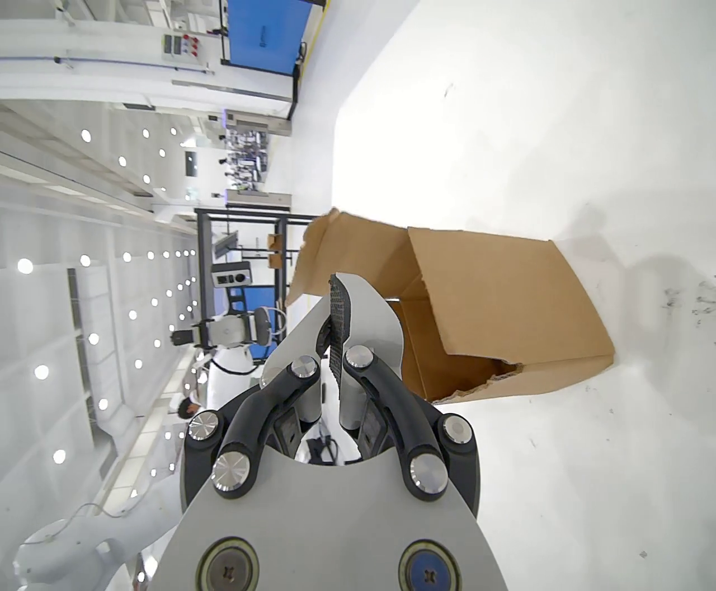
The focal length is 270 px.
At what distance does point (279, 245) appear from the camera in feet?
4.35

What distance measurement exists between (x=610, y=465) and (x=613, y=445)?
0.042ft

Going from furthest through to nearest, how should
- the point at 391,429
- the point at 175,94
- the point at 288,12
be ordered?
the point at 175,94
the point at 288,12
the point at 391,429

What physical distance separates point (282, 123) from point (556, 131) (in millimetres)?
3851

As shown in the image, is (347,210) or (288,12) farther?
(288,12)

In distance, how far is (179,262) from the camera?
566.0 centimetres

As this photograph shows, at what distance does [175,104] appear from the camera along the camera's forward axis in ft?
9.69

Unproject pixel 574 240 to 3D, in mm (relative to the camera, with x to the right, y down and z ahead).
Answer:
(154, -29, 170)

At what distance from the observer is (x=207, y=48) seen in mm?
2692

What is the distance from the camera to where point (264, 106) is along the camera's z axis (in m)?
3.13

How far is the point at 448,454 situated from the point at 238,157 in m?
4.97

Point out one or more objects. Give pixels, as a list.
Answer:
- carton (504, 296)

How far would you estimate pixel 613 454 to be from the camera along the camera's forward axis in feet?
0.48

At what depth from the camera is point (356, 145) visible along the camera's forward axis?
505 millimetres

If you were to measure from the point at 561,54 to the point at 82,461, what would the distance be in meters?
5.60

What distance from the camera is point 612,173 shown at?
14.8 cm

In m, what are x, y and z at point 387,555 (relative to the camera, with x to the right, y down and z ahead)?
(0.008, 0.050, 0.048)

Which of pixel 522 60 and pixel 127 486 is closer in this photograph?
pixel 522 60
